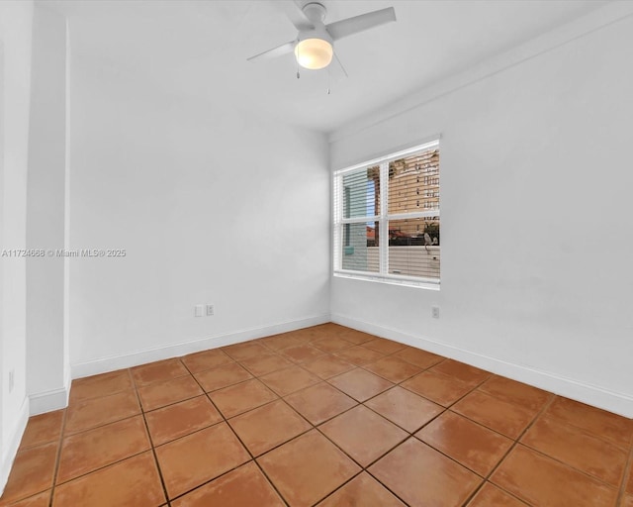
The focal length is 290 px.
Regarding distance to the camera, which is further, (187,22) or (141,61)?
(141,61)

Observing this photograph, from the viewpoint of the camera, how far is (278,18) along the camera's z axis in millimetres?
1995

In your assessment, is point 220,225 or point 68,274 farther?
point 220,225

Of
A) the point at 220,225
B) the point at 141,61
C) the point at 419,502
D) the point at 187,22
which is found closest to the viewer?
the point at 419,502

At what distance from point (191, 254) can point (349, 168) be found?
7.34 ft

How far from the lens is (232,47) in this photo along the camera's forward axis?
2285mm

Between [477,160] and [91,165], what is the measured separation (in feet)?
10.8

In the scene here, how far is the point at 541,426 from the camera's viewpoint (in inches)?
70.4

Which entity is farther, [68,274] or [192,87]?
[192,87]

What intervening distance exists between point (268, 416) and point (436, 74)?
3129 millimetres

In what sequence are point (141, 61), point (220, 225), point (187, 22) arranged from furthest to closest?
point (220, 225)
point (141, 61)
point (187, 22)

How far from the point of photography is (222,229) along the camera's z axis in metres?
3.19

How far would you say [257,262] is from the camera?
347 cm

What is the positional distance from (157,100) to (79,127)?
27.8 inches

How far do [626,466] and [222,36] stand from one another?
3.54m

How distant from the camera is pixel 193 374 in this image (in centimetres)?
253

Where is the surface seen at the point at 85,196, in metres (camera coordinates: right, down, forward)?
(-1.92, -0.47, 2.45)

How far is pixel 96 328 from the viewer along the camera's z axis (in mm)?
2510

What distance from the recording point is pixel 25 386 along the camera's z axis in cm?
187

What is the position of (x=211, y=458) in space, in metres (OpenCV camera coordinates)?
(-0.55, 1.07, 1.53)

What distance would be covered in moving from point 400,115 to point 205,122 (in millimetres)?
2074

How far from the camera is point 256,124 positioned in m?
3.42

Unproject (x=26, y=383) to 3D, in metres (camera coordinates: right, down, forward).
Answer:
(-1.86, 0.83, 1.89)
